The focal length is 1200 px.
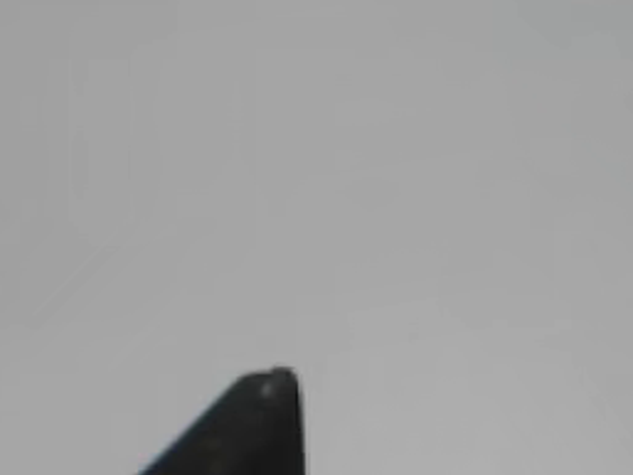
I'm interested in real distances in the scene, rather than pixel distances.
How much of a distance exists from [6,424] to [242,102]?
14.5 cm

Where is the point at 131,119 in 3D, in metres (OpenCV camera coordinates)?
(-0.070, -0.046, 0.477)

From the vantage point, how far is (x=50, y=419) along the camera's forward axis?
0.406 metres

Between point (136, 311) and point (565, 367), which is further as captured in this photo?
point (136, 311)

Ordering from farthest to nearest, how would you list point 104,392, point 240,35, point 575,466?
point 240,35 > point 104,392 > point 575,466

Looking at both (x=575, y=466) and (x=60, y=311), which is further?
(x=60, y=311)

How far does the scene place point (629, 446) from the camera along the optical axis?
36.0 centimetres

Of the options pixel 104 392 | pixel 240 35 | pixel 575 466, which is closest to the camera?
pixel 575 466

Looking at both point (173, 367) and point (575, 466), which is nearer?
point (575, 466)

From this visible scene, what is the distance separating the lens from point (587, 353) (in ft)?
1.249

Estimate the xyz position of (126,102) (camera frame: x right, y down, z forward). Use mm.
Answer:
(-73, -53, 483)

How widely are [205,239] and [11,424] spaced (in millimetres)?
85

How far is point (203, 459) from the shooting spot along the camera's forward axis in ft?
0.333

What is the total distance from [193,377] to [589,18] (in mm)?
206

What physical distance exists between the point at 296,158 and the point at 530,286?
104 mm

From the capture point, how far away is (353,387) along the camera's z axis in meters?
0.391

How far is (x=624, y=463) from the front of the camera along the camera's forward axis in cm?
35.7

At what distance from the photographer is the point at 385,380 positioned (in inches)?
15.33

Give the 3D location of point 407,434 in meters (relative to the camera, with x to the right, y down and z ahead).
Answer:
(0.028, 0.060, 0.377)

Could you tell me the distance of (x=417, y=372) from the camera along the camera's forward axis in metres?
0.389

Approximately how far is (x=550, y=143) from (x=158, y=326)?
0.493 feet

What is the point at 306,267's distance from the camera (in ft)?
1.383

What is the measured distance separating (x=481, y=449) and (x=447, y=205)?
0.309ft
